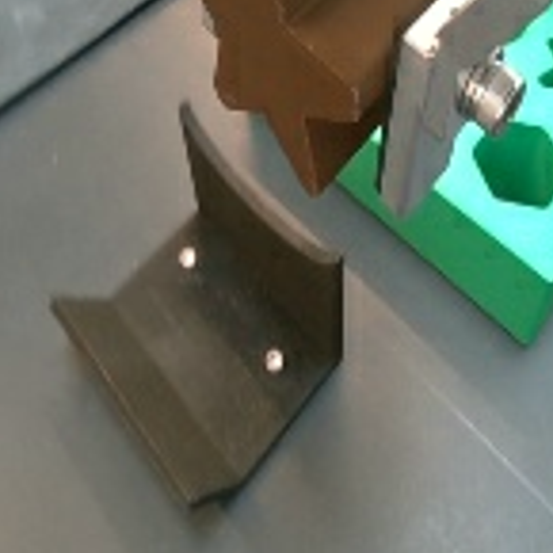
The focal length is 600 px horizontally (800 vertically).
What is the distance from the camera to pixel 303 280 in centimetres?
31.1

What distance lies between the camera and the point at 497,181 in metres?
0.37

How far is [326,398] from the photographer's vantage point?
1.084ft

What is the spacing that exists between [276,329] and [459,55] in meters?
0.24

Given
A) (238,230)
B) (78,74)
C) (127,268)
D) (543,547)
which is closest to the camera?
(543,547)

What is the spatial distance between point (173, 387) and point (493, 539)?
0.17 m

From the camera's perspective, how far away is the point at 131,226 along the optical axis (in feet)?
1.28

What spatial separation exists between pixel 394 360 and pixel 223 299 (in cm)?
10.2

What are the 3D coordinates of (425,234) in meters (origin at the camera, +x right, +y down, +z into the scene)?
(0.088, -0.019, 0.350)

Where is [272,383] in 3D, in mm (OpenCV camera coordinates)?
(-2, 43, 328)

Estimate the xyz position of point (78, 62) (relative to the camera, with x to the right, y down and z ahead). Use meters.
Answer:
(-0.157, -0.127, 0.465)

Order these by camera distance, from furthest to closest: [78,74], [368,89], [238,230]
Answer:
[78,74] → [238,230] → [368,89]

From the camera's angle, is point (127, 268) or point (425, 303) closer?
point (425, 303)

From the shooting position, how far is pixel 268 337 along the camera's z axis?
34.0 centimetres

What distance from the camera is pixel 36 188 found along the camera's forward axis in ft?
1.34

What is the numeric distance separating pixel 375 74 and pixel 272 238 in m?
0.20

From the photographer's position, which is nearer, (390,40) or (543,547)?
(390,40)

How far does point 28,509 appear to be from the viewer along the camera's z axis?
0.32 metres

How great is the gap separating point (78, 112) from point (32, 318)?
0.13 m

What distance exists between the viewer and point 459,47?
0.10 meters

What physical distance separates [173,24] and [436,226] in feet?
0.86

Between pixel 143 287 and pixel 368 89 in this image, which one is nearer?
pixel 368 89

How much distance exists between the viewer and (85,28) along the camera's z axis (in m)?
0.46
